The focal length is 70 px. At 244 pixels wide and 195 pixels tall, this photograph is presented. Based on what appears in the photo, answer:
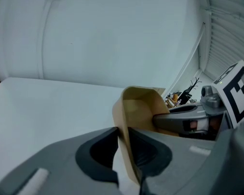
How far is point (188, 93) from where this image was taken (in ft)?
6.216

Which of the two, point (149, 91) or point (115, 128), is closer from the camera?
point (115, 128)

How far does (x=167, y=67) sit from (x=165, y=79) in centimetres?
24.4

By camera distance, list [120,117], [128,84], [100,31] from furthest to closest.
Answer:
[128,84] > [100,31] > [120,117]

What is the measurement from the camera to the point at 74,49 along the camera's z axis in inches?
11.61

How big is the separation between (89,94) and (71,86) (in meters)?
0.110

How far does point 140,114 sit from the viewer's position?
0.482 ft

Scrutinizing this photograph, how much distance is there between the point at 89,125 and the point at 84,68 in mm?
337

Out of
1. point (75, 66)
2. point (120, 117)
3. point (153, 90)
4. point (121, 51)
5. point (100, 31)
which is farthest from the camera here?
point (121, 51)

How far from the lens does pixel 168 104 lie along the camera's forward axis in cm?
157.4

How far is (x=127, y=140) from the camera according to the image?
0.297 ft

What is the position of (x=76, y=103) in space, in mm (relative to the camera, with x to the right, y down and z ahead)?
(-192, 29, 281)

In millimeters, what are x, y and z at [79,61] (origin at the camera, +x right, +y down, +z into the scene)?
(-246, -202, 351)

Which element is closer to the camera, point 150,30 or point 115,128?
point 115,128

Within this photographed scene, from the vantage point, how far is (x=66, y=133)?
0.183m

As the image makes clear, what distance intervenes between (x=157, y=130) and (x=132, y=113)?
7.1 centimetres

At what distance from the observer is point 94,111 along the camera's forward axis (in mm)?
293

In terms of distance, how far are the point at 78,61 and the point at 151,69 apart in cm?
66.2

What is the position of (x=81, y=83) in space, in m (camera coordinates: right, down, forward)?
(-0.237, -0.076, 0.383)

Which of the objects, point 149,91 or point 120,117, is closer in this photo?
point 120,117

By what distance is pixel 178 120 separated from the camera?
9.6cm

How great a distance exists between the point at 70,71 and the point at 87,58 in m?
0.126

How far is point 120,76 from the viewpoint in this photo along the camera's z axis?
0.566 m
